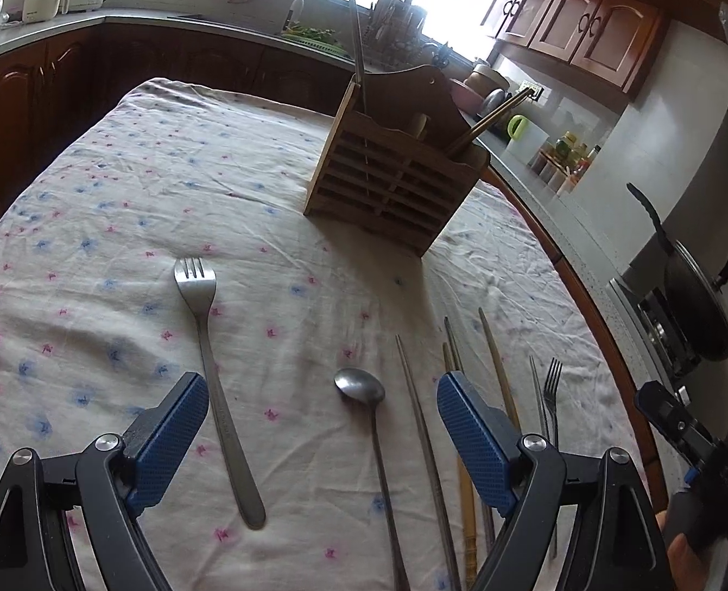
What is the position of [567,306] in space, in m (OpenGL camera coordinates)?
(0.347, -0.021, -0.493)

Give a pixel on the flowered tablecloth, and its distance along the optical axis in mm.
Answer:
(119, 211), 214 mm

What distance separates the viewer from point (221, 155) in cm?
33.1

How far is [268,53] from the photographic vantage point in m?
0.965

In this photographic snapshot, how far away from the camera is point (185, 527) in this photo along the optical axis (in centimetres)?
11.5

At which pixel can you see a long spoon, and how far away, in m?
(361, 385), 0.220 m

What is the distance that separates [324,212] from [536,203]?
0.596 meters

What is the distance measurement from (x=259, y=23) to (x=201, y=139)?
1.474 meters

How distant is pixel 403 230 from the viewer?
34.5 cm

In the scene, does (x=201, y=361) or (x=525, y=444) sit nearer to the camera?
(x=525, y=444)

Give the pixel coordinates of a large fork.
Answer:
[214,368]

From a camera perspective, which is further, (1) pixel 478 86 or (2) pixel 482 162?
(1) pixel 478 86

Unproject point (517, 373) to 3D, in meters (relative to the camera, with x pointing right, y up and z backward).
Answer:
(0.159, -0.080, -0.314)

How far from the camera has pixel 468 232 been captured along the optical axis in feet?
1.581

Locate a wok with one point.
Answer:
(700,298)

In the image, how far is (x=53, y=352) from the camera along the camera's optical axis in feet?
0.419

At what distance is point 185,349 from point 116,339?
1.73 inches

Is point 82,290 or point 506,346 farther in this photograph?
point 506,346

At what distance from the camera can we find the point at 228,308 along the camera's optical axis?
212 millimetres

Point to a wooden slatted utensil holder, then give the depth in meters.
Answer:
(393, 184), 0.307 meters

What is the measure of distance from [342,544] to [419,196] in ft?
0.973

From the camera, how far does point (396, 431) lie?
8.26 inches
